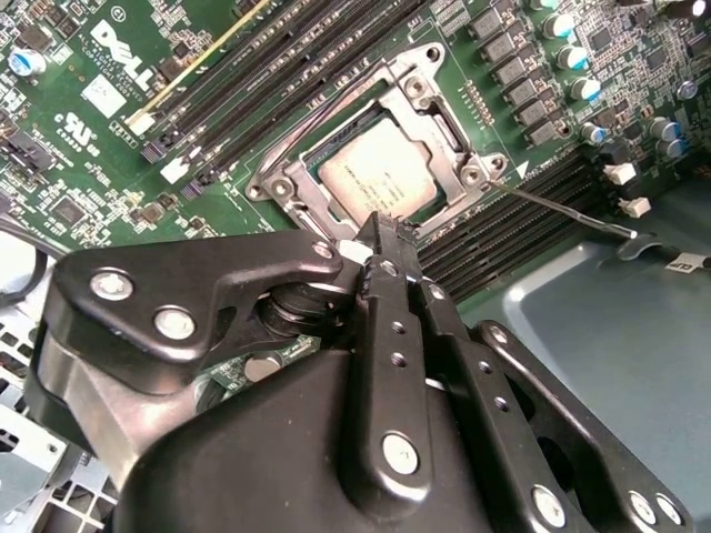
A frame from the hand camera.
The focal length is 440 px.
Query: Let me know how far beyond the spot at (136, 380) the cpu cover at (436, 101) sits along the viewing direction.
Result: The offset in depth of the cpu cover at (436, 101) relative to the spot at (136, 380) is 11.1 cm.
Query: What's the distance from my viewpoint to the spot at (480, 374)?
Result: The distance from the camera to the spot at (480, 374) comes out to 9.0 cm.
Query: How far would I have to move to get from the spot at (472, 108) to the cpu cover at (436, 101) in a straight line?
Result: The actual distance between the spot at (472, 108) and the cpu cover at (436, 101) is close to 1.7 cm.
